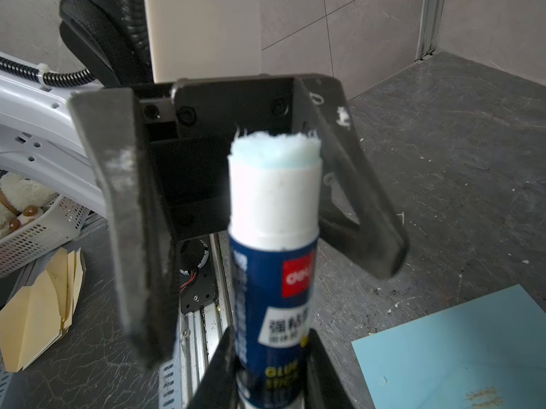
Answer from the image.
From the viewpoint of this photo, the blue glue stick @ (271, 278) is 5.5 centimetres away.
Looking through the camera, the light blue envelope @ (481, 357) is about 27.1 centimetres away.
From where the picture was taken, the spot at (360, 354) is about 31.0 centimetres away.
